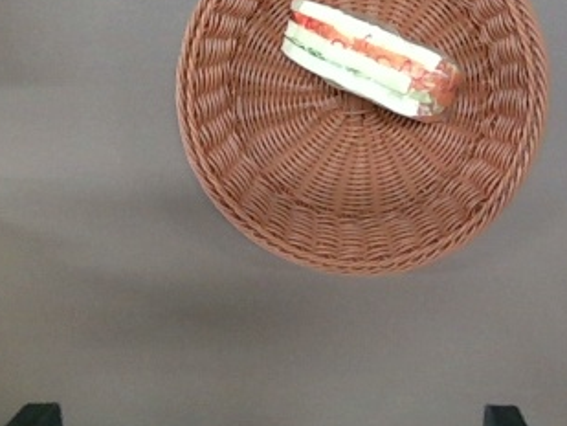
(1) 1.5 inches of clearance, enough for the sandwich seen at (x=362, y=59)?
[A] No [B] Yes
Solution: [A]
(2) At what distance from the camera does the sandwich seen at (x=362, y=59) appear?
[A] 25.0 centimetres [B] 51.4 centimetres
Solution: [B]
